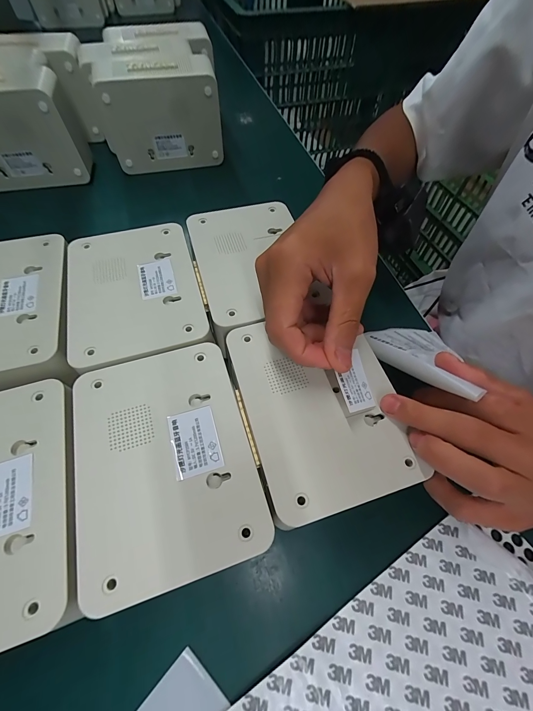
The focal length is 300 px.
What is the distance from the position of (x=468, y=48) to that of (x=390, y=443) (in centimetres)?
30.9

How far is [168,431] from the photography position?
0.194 metres

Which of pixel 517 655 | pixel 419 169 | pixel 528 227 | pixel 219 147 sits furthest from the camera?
pixel 219 147

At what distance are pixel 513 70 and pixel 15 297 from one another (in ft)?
1.390

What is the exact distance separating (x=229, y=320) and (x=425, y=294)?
0.372 meters

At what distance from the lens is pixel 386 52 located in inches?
27.19

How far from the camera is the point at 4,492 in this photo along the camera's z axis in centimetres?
17.3

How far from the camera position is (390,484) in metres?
0.183

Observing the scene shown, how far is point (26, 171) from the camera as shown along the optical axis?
0.374 m

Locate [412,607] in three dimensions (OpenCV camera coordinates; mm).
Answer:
(93, 160, 192)

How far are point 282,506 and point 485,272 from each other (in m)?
0.288

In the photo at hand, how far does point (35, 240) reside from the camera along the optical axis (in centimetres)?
27.2

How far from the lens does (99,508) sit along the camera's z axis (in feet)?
0.564

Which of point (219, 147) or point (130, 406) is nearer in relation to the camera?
point (130, 406)

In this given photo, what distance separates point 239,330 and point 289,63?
0.719 m

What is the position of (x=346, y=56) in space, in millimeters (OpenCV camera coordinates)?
(173, -646, 653)

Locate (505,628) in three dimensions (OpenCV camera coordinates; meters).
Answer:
(0.149, 0.170, 0.188)

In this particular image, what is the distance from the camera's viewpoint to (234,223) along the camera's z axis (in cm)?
29.8

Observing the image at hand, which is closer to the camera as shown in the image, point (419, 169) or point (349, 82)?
point (419, 169)

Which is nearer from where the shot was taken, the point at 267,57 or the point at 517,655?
the point at 517,655

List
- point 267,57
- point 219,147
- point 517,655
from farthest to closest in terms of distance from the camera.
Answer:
point 267,57, point 219,147, point 517,655

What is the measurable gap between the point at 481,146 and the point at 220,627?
44.2 cm

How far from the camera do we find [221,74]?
17.58 inches
